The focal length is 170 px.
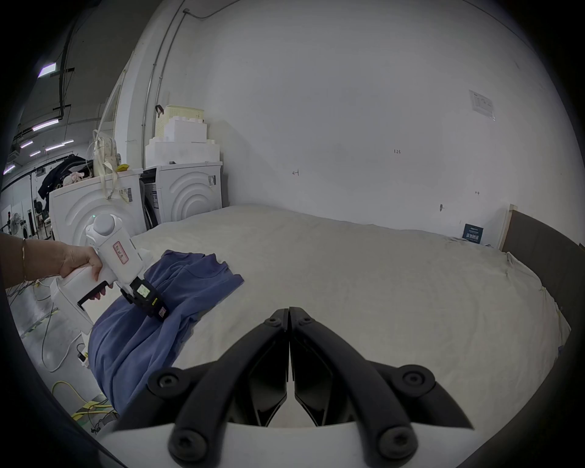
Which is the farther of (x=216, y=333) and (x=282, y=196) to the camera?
(x=282, y=196)

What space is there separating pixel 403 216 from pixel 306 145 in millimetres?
771

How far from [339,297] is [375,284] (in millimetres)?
123

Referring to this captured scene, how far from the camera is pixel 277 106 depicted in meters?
1.019

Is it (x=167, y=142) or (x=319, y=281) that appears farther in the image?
(x=167, y=142)

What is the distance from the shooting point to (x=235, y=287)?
39.4 centimetres

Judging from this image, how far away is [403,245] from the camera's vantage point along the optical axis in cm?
67.0

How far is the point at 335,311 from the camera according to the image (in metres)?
0.338

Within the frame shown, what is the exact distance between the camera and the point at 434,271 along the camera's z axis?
1.513 feet

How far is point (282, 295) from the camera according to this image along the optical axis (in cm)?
38.3

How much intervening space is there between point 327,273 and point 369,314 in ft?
0.573

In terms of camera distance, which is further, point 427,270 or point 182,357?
point 427,270

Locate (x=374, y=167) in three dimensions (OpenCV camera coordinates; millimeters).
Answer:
(492, -402, 916)

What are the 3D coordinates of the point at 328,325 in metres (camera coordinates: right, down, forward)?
(0.069, 0.177, 0.302)

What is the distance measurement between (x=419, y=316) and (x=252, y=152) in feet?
4.470

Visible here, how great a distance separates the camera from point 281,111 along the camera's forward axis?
3.362 feet

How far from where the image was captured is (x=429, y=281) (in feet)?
1.358

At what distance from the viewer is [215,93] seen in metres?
1.161

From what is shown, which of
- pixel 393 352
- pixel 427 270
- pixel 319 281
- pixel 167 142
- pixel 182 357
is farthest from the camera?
pixel 167 142

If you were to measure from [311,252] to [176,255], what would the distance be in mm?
448

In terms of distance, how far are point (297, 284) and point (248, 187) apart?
1096 millimetres

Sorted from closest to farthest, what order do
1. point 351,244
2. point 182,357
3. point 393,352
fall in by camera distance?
point 182,357 < point 393,352 < point 351,244

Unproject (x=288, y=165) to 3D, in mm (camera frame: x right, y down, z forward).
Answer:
(-33, -473, 1139)
